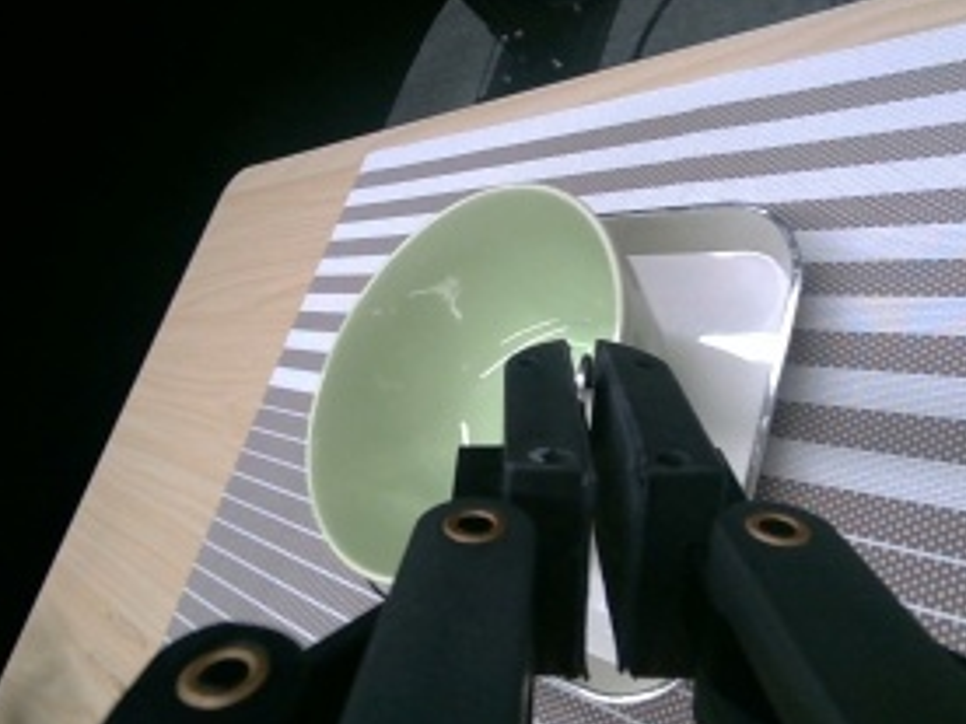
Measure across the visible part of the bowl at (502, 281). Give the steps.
True size ≈ 12.2 cm
Opposite edges: (312, 503), (586, 208)
Apparent size = √((586 - 312)² + (503 - 208)²) = 403 px
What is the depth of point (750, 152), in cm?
26.6
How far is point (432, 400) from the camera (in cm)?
27.5
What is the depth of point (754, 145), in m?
0.267
